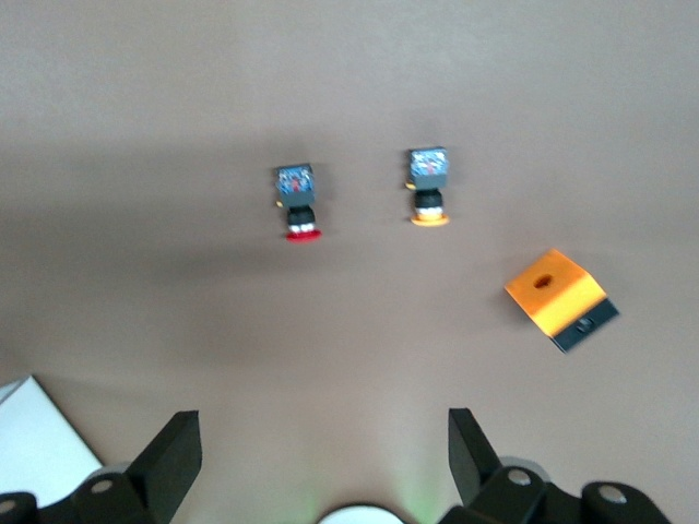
How far from the camera would you say point (236, 221) is?

456 millimetres

Please determine how far apart point (268, 227) and point (173, 188) are.

106 millimetres

How far away does point (268, 227) sit from the point where this was shot?

460 millimetres

From this vantage point, how far off is point (107, 181)?

434 millimetres

